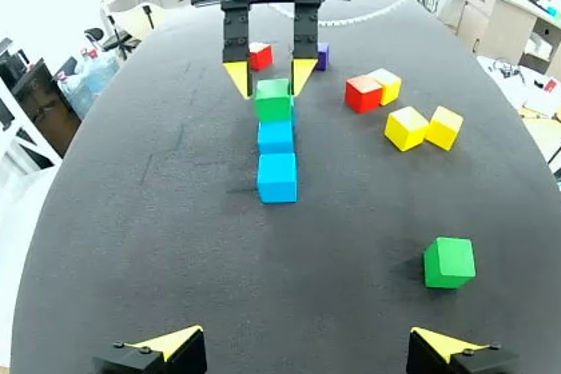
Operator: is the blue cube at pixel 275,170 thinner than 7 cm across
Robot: Yep
